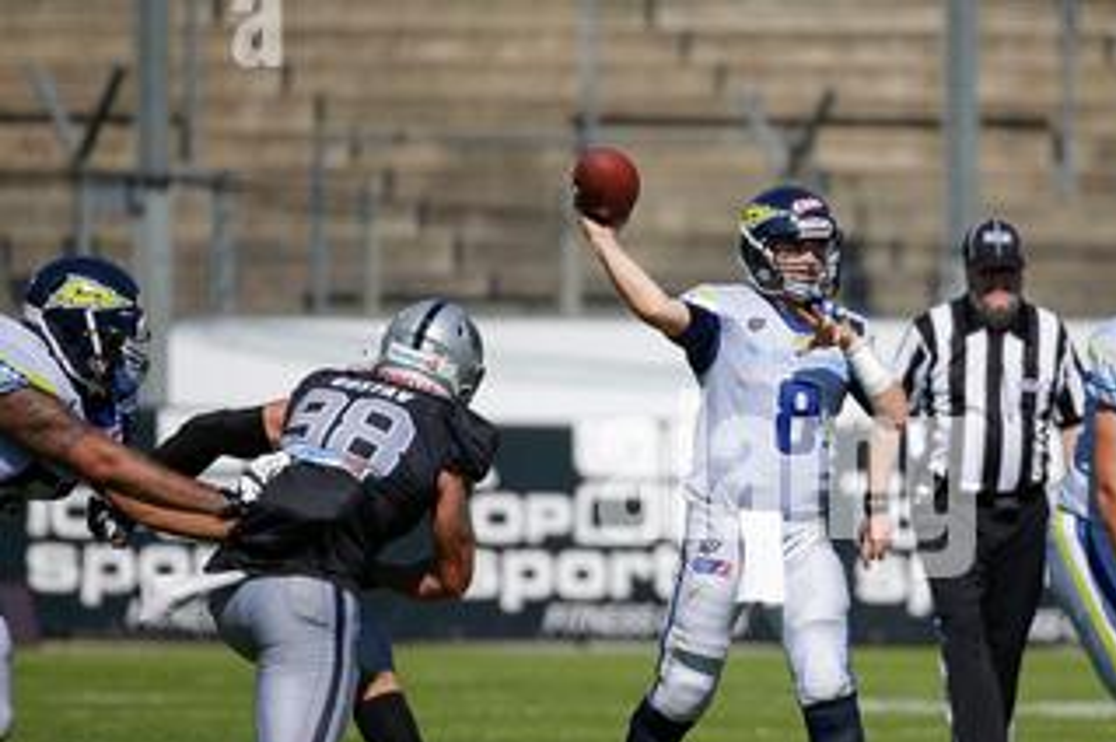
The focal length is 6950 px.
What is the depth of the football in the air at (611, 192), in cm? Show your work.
Edges: (606, 146), (606, 226)
Physical size ≈ 22.7 cm
Size in pixels = 226 - 146 = 80 px
Distance = focal length × physical size / size in pixels = 6950 × 22.7 / 80 = 1972.1 cm
